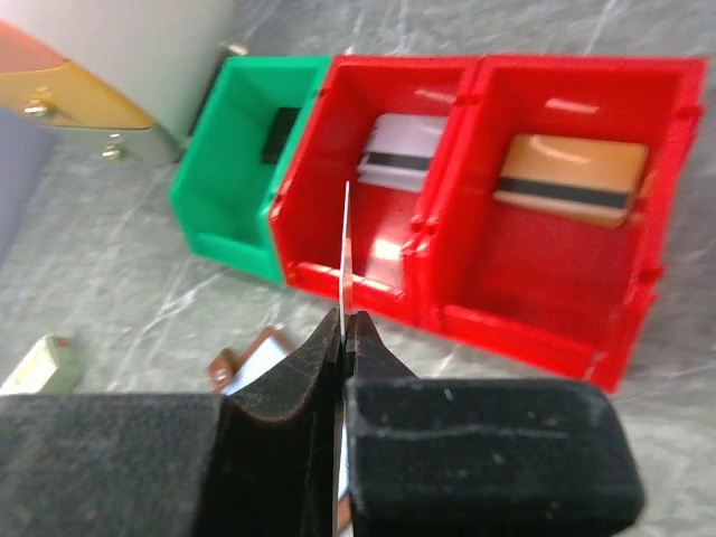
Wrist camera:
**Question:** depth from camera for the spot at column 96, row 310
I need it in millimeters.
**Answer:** 505 mm

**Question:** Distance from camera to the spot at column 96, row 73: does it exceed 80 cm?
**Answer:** No

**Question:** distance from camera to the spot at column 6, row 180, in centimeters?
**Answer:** 64 cm

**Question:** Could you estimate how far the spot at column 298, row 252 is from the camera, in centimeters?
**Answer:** 35 cm

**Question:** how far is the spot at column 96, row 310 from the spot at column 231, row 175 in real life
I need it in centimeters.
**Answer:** 24 cm

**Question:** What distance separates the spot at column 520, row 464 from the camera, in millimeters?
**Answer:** 30 mm

